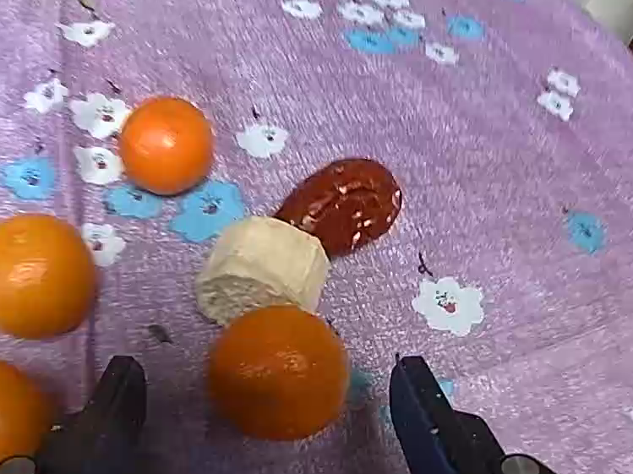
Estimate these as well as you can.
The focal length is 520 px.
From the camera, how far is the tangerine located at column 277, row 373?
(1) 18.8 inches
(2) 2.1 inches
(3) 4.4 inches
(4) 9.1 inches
3
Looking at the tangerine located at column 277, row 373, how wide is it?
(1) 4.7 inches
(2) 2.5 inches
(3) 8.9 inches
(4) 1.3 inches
4
